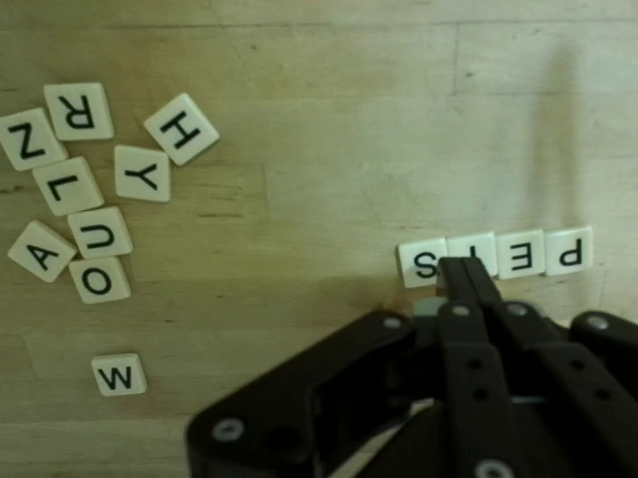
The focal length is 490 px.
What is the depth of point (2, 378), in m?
0.212
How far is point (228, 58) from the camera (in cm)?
16.5
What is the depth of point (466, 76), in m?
0.169
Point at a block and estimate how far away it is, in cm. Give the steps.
Pixel: (181, 128)
Edges: (160, 146), (203, 113)
Apparent span = sqrt((203 - 160)**2 + (146 - 113)**2) = 54 px
Physical span ~ 1.9 cm
Depth = focal length * physical span / apparent span = 490 * 1.9 / 54 = 17.2 cm
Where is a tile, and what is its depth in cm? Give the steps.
Pixel: (77, 103)
Edges: (50, 113), (109, 110)
Apparent span = sqrt((109 - 50)**2 + (113 - 110)**2) = 59 px
Physical span ~ 2.0 cm
Depth = focal length * physical span / apparent span = 490 * 2.0 / 59 = 16.6 cm
